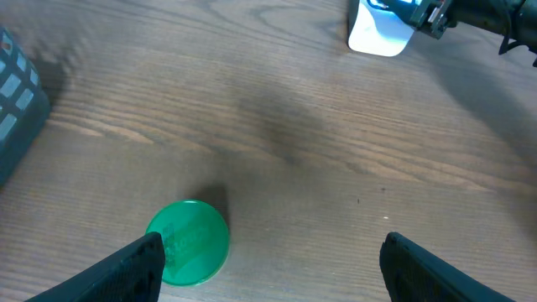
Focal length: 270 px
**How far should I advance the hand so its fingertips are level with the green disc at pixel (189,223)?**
4 inches

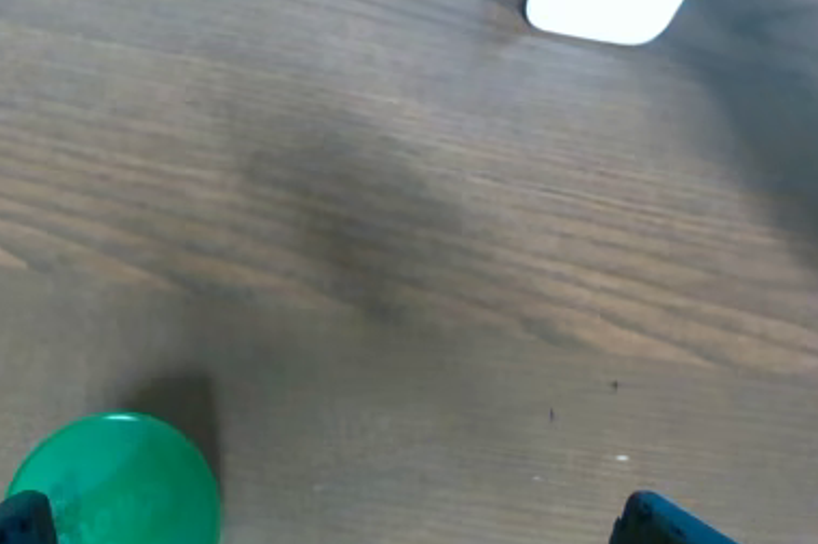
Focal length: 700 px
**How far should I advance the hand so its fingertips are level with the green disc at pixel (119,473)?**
4 inches

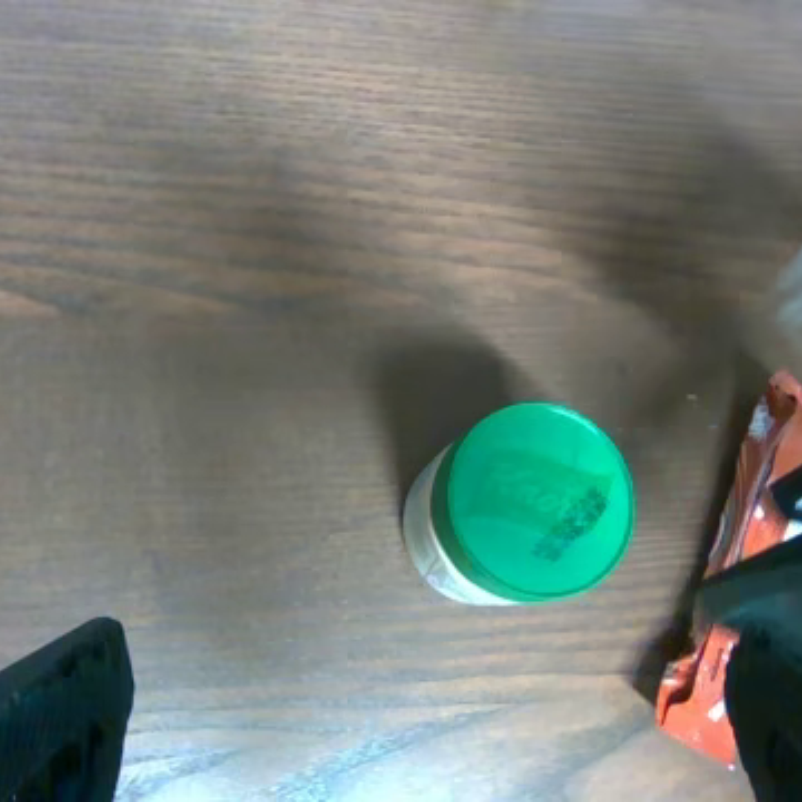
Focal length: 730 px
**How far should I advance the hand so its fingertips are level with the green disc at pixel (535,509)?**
5 inches

